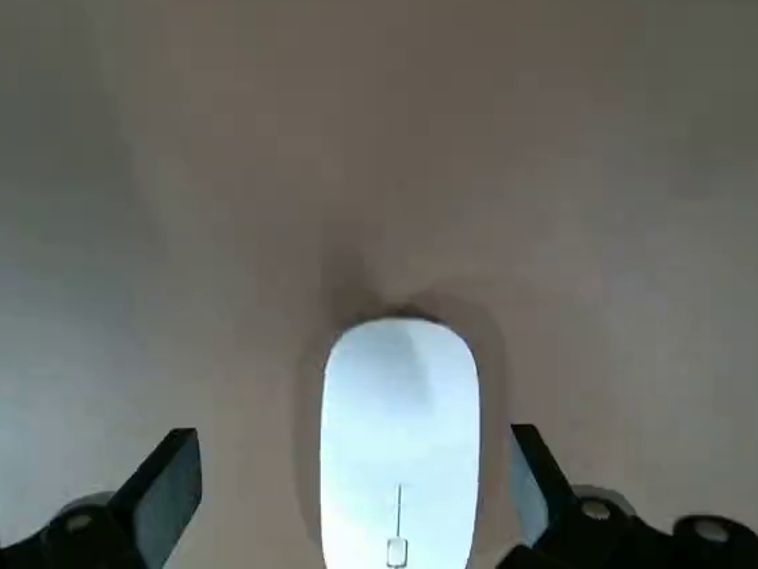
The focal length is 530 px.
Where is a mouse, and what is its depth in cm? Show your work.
Pixel: (399, 426)
Opposite edges: (321, 443), (479, 443)
Span in pixels = 479 - 321 = 158 px
Physical span ≈ 5.7 cm
Distance from the camera = focal length * physical span / span in pixels = 530 * 5.7 / 158 = 19.1 cm
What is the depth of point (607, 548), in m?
0.086
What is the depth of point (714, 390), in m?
0.211
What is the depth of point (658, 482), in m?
0.216
